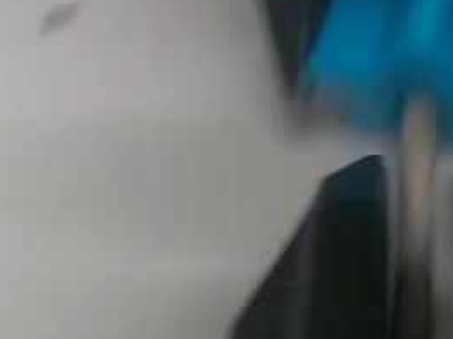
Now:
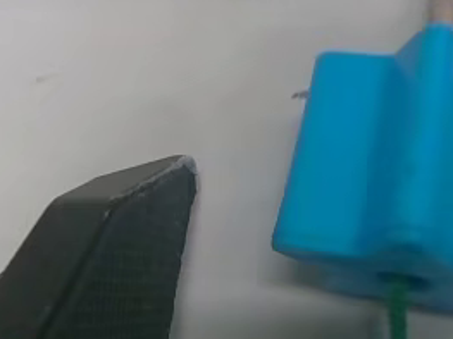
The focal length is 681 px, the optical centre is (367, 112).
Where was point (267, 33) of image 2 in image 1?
out of view
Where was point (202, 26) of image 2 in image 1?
out of view
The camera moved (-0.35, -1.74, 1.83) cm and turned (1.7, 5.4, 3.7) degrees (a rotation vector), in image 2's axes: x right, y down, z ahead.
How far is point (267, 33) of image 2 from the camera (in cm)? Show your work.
Same point in image 1: out of view, so can't triangulate
Estimated depth ≈ 12.0 cm
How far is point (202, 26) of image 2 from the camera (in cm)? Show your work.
Same point in image 1: out of view, so can't triangulate
Estimated depth ≈ 12.1 cm
